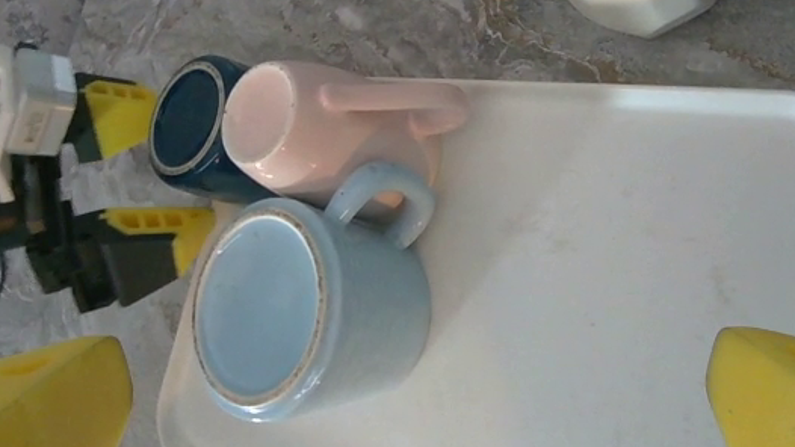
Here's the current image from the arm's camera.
- If this photo were flipped top-to-bottom, would the light blue mug at pixel [312, 304] be to the left or right of the dark blue mug at pixel [188, 156]?
- Right.
- If air were blown at the dark blue mug at pixel [188, 156] from the outside inward toward the photo's middle, which way would the dark blue mug at pixel [188, 156] be pushed, left or right?
- Right.
